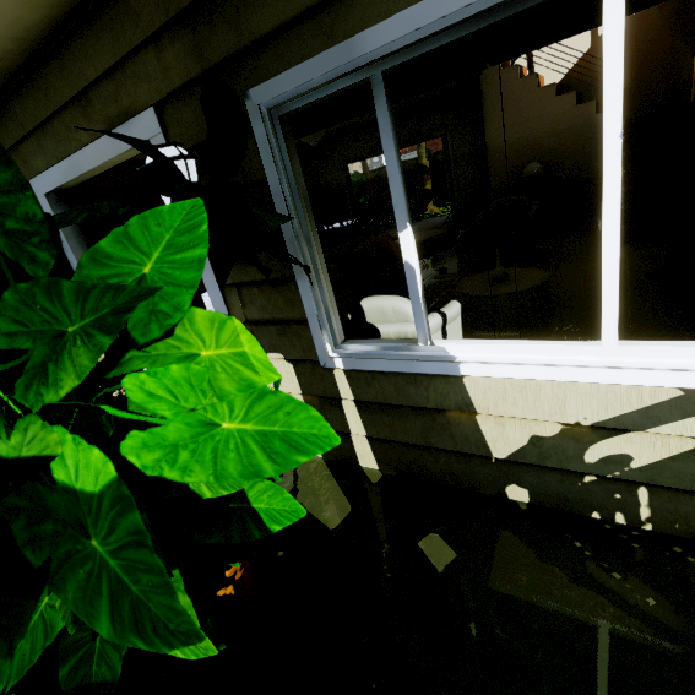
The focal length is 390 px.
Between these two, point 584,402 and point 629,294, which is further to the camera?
point 629,294

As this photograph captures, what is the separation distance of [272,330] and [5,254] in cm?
181

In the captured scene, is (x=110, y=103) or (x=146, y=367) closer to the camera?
(x=146, y=367)

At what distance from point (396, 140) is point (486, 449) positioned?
1463mm

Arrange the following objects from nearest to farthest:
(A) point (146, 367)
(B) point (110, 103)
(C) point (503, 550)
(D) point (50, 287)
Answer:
(D) point (50, 287)
(A) point (146, 367)
(C) point (503, 550)
(B) point (110, 103)

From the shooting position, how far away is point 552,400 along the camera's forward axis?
1.67 m

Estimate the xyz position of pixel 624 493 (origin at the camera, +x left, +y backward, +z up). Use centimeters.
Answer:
(-117, -170, -62)

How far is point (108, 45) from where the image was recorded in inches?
79.5

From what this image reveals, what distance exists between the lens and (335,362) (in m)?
2.20

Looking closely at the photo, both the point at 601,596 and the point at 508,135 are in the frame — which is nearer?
the point at 601,596

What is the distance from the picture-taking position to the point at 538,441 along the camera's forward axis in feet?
5.87

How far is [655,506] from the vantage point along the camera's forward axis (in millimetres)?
1652

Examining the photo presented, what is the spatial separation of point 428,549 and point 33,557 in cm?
169

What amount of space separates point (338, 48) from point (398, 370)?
1383 millimetres

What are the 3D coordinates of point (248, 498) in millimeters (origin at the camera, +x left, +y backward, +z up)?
(286, -1121, -432)

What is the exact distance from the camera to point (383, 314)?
2.58 m

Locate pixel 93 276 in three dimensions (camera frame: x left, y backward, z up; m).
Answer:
(0.45, -0.68, 0.12)

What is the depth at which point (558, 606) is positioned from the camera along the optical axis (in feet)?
4.94

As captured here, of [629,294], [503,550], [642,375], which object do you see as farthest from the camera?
[629,294]

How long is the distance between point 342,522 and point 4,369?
187 cm

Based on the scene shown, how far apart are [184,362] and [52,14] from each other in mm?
2529

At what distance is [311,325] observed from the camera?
2.16 meters

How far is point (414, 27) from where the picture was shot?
1.32 metres
